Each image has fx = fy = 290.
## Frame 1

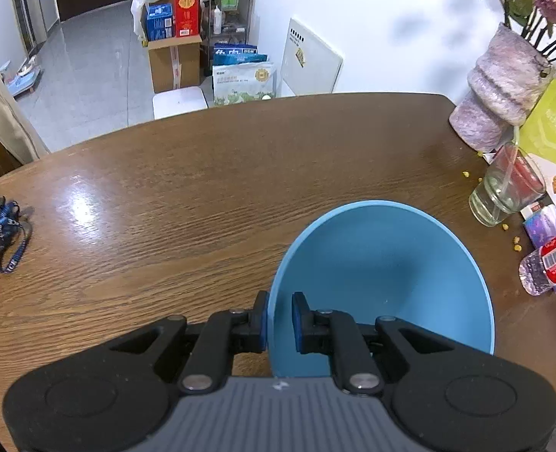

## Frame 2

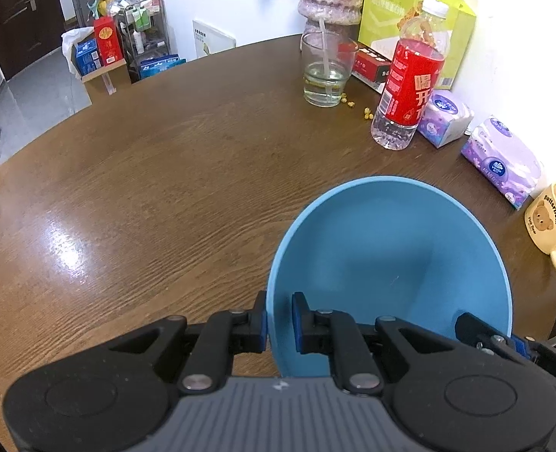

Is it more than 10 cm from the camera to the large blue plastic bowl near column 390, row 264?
yep
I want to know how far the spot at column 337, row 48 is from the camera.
39.1 cm
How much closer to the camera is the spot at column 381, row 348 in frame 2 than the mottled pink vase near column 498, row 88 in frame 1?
23.5 cm
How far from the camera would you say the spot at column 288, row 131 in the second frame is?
39.6 cm
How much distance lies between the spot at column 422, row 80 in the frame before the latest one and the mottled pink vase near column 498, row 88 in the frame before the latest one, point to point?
31.0 cm
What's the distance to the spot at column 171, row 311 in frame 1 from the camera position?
23.2 cm
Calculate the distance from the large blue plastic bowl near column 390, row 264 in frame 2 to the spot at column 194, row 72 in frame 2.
51.4 cm
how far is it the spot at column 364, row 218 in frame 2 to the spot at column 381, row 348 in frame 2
10.6 cm
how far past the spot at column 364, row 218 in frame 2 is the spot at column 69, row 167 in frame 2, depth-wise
17.4 cm
